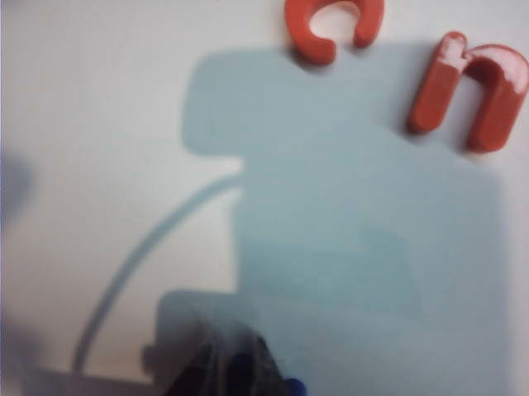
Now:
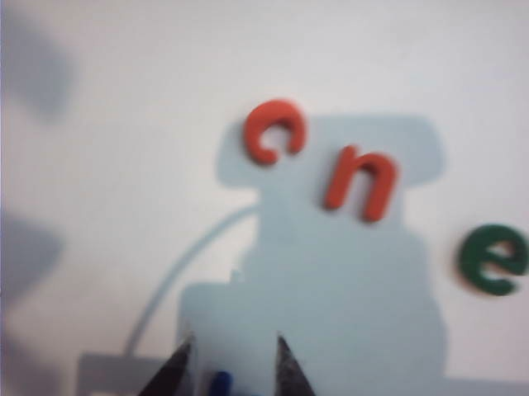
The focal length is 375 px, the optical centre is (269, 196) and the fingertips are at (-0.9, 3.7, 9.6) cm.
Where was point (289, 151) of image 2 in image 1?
[355, 43]
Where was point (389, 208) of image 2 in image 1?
[512, 133]
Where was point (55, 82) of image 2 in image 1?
out of view
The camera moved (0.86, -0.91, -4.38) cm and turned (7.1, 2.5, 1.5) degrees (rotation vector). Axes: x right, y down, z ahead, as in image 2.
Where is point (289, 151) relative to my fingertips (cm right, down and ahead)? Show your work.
Same point in image 1: (355, 43)
Lens distortion: small
With the camera's turn undone = (355, 43) rotated by (-7.1, -2.5, -1.5) degrees = (332, 94)
Shift in y = 94 − 151 = -57 px
Pixels from centre = 94 − 196 = -102 px
Depth = (focal length × move down − pixels from centre × move ahead) ÷ shift = (375 × (-0.91) − (-102) × (-4.38)) ÷ (-57) = (-341.25 − 446.76) ÷ (-57) = -788.01 ÷ (-57) = 13.8 cm
Right of the camera = (x − centre x) × depth ÷ focal length = (289 − 269) × 13.8 ÷ 375 = 0.7 cm
Down from the camera = (y − centre y) × depth ÷ focal length = (151 − 196) × 13.8 ÷ 375 = -1.7 cm
Offset = (right, down, depth) − fingertips = (0.7, -1.7, 13.8) − (-0.9, 3.7, 9.6) = (1.6, -5.4, 4.2) cm
Between the fingers? no
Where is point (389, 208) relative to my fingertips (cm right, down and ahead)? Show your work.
Same point in image 1: (512, 133)
Lens distortion: small
With the camera's turn undone = (512, 133) rotated by (-7.1, -2.5, -1.5) degrees = (485, 175)
Shift in x = 485 − 389 = 96 px
Pixels from centre = 485 − 269 = 216 px
Depth = (focal length × move right − pixels from centre × move ahead) ÷ shift = (375 × 0.86 − 216 × (-4.38)) ÷ 96 = (322.5 − (-946.08)) ÷ 96 = 1268.58 ÷ 96 = 13.2 cm
Right of the camera = (x − centre x) × depth ÷ focal length = (389 − 269) × 13.2 ÷ 375 = 4.2 cm
Down from the camera = (y − centre y) × depth ÷ focal length = (208 − 196) × 13.2 ÷ 375 = 0.4 cm
Offset = (right, down, depth) − fingertips = (4.2, 0.4, 13.2) − (-0.9, 3.7, 9.6) = (5.1, -3.3, 3.6) cm
Between the fingers? no
